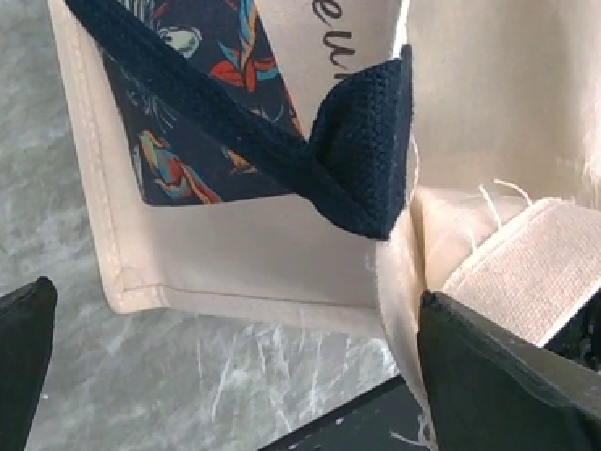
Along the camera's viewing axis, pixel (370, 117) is 0.13 meters out.
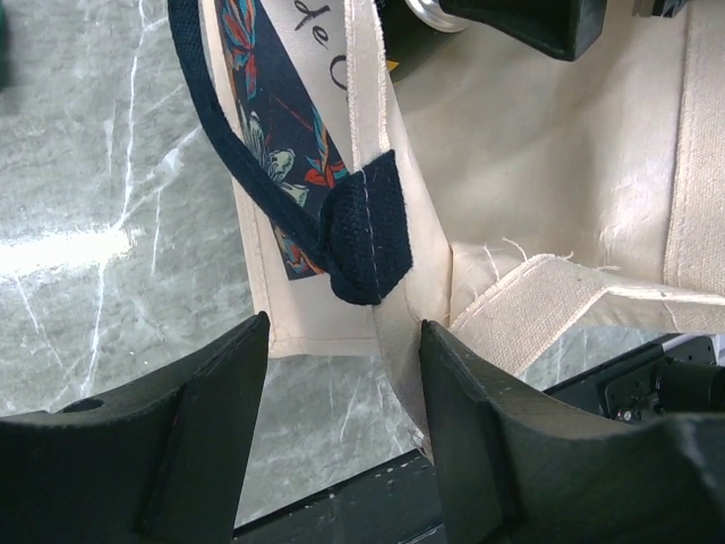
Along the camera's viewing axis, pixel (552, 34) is 0.17 meters out.
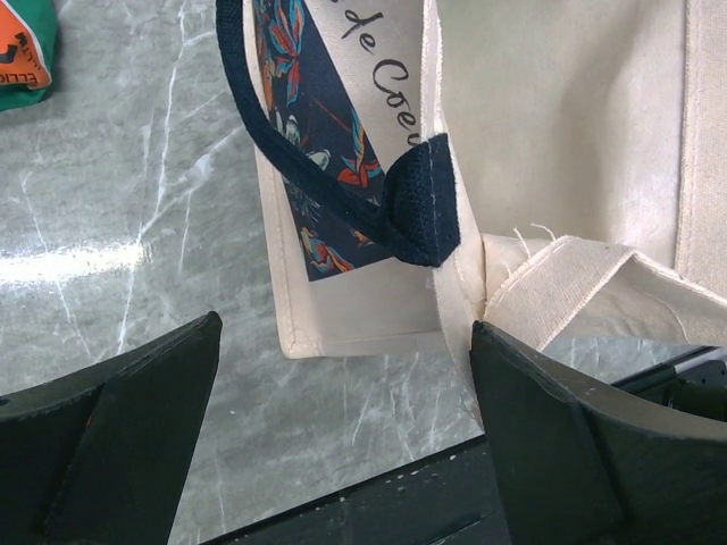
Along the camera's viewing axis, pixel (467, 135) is 0.32 meters out.
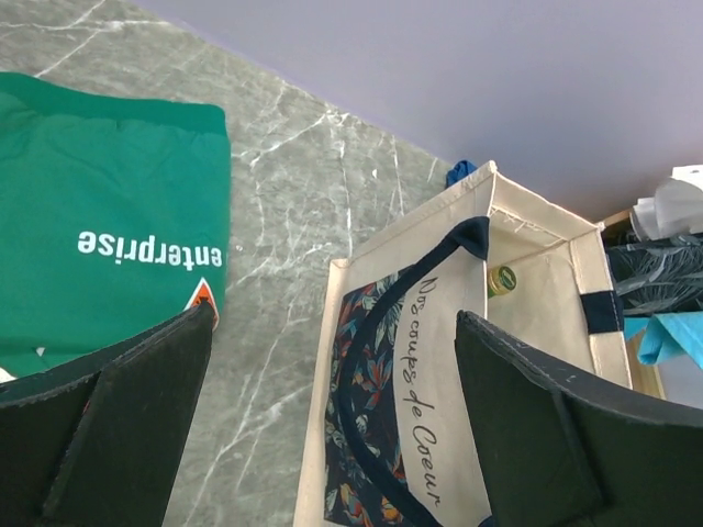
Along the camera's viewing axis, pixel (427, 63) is 0.58 meters out.
